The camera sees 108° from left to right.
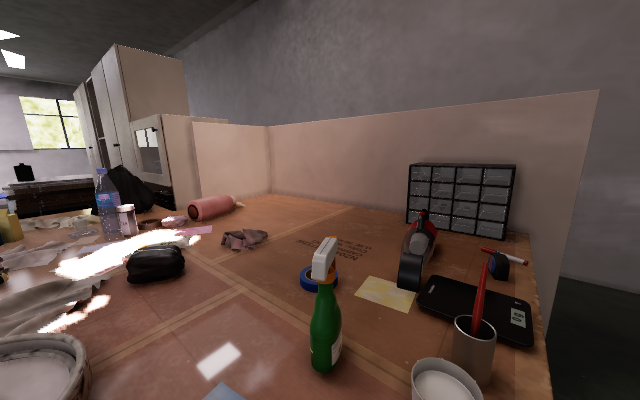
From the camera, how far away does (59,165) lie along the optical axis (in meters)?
8.038

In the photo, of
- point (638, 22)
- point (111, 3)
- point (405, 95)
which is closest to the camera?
point (638, 22)

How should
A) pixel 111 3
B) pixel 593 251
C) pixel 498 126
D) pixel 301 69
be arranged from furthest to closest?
pixel 111 3 → pixel 301 69 → pixel 593 251 → pixel 498 126

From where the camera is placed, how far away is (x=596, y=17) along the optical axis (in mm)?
1668

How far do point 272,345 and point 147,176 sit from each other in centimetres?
182.0

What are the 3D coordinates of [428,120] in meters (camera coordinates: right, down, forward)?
(0.555, -0.407, 1.202)

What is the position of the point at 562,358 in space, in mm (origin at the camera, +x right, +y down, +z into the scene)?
(1308, 855, 1266)

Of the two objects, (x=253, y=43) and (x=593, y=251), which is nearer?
(x=593, y=251)

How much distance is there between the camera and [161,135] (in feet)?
4.795

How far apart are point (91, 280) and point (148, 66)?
183.7 centimetres

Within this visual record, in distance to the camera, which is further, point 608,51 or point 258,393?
point 608,51

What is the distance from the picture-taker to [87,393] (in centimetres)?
37.7

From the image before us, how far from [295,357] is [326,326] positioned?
0.381 ft

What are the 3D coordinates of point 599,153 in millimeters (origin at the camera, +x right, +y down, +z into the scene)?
(2112, -351, 1774)

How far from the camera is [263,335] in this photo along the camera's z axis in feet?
1.650

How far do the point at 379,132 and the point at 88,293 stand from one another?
4.568ft

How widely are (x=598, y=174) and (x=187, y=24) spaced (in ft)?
19.822

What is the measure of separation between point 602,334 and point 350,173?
1.803m

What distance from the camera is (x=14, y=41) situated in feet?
15.826

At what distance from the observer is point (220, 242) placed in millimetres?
1011

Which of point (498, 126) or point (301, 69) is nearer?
point (498, 126)

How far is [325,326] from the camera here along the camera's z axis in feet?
1.303

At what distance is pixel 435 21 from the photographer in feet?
7.439
